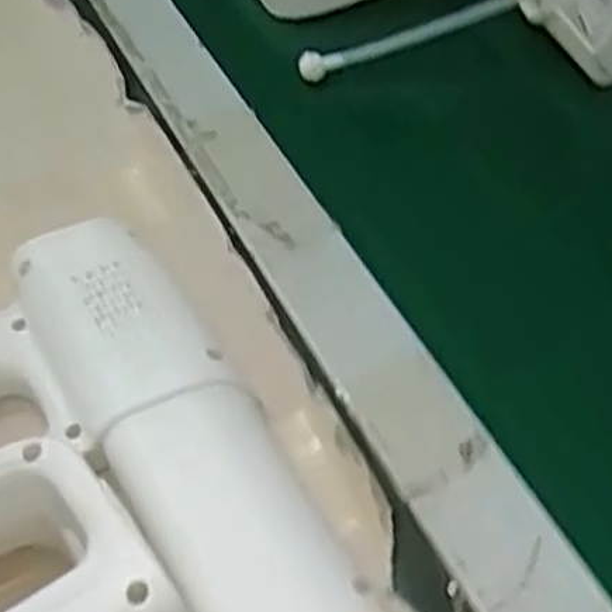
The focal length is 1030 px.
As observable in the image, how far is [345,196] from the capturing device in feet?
2.049

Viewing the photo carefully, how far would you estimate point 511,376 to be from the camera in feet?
2.614

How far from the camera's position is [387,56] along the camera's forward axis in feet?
1.733

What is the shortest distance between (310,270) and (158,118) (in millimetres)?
123

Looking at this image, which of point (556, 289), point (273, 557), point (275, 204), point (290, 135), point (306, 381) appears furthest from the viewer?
point (556, 289)

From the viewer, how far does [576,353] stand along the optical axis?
2.599ft

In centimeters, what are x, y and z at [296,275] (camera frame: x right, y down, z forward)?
(-0.4, -1.4, 45.6)

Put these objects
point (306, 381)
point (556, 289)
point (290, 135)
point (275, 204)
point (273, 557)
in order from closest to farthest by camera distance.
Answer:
point (273, 557)
point (306, 381)
point (275, 204)
point (290, 135)
point (556, 289)

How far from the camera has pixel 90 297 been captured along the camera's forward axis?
42.0 cm

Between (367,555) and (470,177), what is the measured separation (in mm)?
338

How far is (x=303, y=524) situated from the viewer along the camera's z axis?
1.194 ft

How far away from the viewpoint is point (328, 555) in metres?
0.358

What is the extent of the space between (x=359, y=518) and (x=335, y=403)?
0.048 metres

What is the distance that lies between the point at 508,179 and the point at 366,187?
0.101 m

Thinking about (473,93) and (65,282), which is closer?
(65,282)

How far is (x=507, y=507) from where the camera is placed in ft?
1.220

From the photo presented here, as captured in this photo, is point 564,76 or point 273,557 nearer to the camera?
point 273,557

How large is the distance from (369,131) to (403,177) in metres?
0.056

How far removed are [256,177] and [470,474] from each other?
17.3 cm

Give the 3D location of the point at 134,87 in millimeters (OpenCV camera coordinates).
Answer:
(-84, -106, 492)

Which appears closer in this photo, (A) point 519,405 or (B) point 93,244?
(B) point 93,244

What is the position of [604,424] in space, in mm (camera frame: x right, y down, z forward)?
(237, 93, 836)

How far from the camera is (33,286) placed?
423 mm
